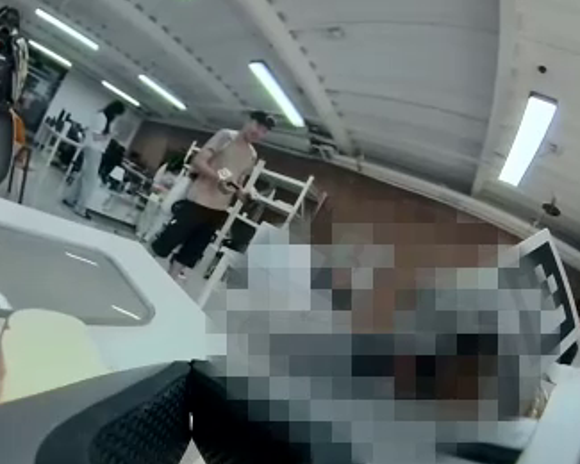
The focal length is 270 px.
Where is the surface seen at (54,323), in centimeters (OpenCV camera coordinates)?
(-23.9, 10.4, 20.4)

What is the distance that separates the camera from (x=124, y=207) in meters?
3.443

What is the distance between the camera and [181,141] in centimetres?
494.1

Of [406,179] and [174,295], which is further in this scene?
[406,179]

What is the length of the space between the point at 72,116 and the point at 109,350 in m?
6.303

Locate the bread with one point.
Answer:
(43, 350)

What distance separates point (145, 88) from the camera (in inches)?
178.27

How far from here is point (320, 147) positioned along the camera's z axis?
433.5cm

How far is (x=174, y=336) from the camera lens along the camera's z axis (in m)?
0.416

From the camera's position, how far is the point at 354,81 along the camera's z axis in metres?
2.958

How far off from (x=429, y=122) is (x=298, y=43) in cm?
168.5

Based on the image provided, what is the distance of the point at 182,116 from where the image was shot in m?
5.157

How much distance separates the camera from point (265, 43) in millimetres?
2806

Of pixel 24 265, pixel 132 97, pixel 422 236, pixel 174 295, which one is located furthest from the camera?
pixel 132 97

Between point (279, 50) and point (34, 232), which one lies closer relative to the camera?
point (34, 232)

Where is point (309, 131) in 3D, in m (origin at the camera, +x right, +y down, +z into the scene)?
(0.372, -1.620, 4.391)

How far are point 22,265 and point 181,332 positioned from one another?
29.6 centimetres

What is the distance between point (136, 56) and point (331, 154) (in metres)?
4.048
